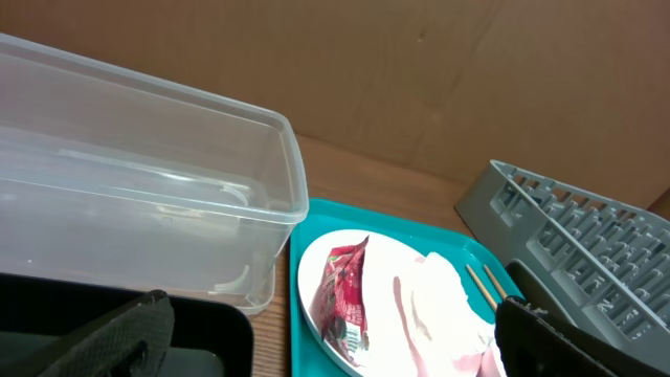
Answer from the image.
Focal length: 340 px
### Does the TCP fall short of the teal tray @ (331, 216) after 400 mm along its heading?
No

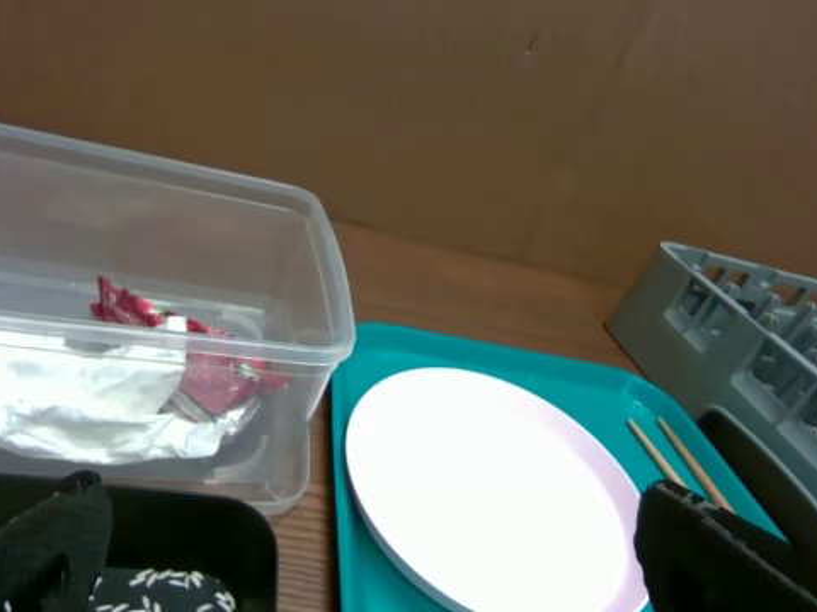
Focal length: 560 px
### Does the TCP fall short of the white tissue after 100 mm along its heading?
Yes

